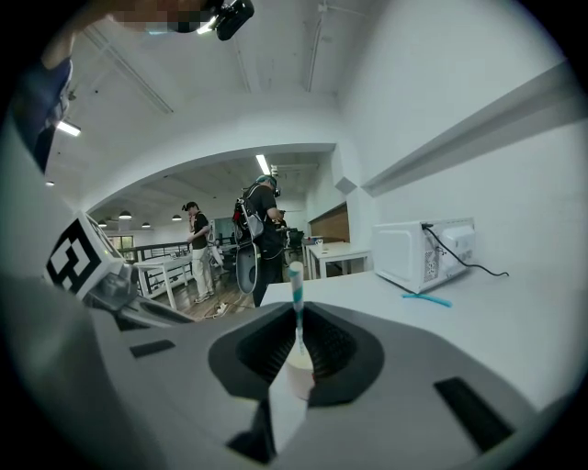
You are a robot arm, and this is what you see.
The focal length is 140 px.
How far apart, point to point, are point x=246, y=251 and point x=316, y=179? Use a full sentence. Answer: Taking depth into account, point x=246, y=251 and point x=316, y=179 are 3414 mm apart.
Point x=421, y=177 and point x=316, y=179: which one is nearer to the camera? Use a full sentence. Answer: In the depth comparison of point x=421, y=177 and point x=316, y=179, the closer one is point x=421, y=177.
how far away is point x=251, y=262 from the camera in this shot
Use a full sentence. Answer: Measured from the camera, point x=251, y=262 is 1194 mm away.
What's the difference between how far point x=322, y=138 is and how far point x=246, y=251 is from the camera? Use a full sentence. Answer: The extra depth of point x=322, y=138 over point x=246, y=251 is 401 mm.
What's the depth to point x=263, y=157? Use a full sentence. Answer: Looking through the camera, point x=263, y=157 is about 2912 mm away.
i need the depth for point x=329, y=303
Use a full sentence. Answer: Point x=329, y=303 has a depth from the camera of 443 mm.
